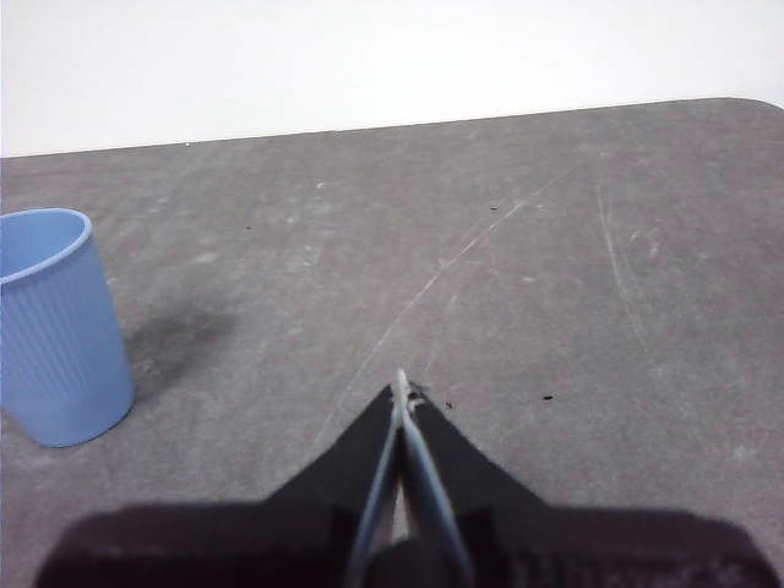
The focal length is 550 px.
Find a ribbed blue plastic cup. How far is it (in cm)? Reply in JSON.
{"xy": [66, 382], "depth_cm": 26.3}
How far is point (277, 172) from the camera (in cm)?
61.3
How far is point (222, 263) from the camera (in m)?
0.45
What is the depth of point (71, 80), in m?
0.68
